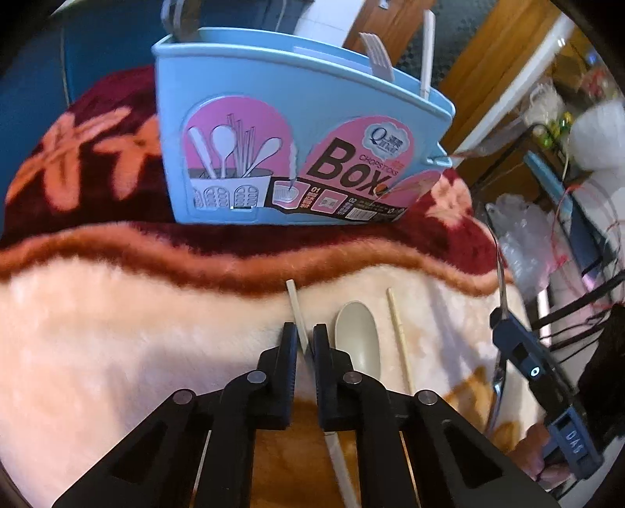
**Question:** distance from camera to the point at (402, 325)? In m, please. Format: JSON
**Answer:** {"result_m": 0.148}

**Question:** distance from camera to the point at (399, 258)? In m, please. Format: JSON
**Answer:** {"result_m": 0.175}

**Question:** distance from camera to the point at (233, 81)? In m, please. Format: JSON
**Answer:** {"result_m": 0.066}

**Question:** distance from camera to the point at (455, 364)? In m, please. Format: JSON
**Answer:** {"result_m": 0.150}

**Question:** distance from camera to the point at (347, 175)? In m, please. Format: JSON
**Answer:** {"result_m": 0.127}

